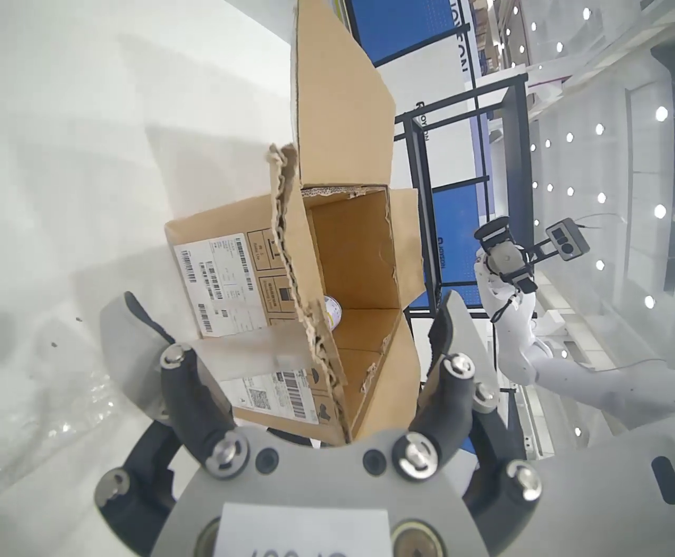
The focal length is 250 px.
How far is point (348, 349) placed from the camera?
35.1 centimetres

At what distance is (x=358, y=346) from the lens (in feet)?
1.159

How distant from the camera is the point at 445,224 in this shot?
2.836 m

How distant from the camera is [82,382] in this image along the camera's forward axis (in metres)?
0.180

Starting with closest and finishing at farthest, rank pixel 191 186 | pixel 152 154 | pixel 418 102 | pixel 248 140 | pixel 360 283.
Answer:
pixel 152 154 < pixel 191 186 < pixel 248 140 < pixel 360 283 < pixel 418 102

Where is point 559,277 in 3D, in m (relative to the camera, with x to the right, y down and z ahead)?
(4.807, -0.113, 4.888)

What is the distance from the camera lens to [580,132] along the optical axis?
3833 mm

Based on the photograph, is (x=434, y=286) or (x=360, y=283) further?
(x=434, y=286)

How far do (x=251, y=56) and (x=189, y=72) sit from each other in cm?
14.2

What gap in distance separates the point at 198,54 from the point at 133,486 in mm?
407

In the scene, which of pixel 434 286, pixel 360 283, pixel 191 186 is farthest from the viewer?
pixel 434 286

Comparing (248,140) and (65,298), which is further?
(248,140)

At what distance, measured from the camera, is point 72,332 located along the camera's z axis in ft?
0.584

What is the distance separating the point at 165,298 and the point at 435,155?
10.132ft

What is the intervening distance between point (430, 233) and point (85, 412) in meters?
1.164

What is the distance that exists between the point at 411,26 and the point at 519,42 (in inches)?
117.47

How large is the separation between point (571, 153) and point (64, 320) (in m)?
6.300

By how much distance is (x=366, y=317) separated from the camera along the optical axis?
1.423ft

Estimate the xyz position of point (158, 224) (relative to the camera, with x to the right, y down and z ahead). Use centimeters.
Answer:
(-16.0, -5.7, 24.1)

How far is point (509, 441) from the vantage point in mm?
71

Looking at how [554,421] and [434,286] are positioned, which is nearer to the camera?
[434,286]

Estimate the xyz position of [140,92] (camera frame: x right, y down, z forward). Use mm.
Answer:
(-175, -183, 227)

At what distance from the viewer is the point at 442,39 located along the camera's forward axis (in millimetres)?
2168
